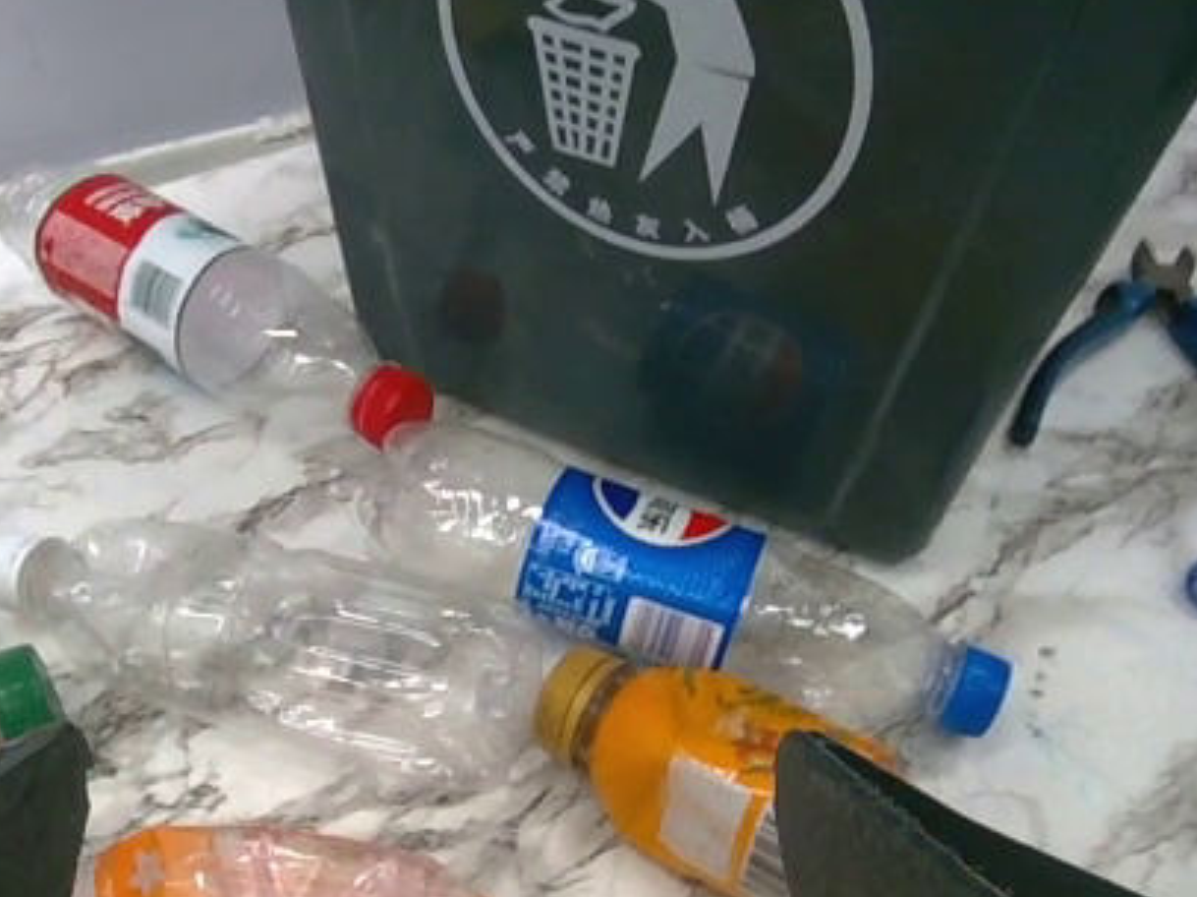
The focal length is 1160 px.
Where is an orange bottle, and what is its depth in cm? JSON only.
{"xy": [679, 745], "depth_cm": 35.4}
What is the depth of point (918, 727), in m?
0.42
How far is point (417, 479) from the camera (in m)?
0.42
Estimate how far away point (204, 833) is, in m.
0.34
